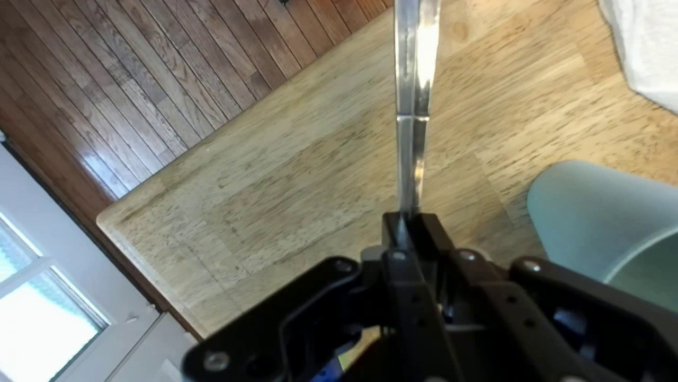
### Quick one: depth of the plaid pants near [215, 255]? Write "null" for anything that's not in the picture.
null

### Can you see the wooden tabletop? True or false?
true

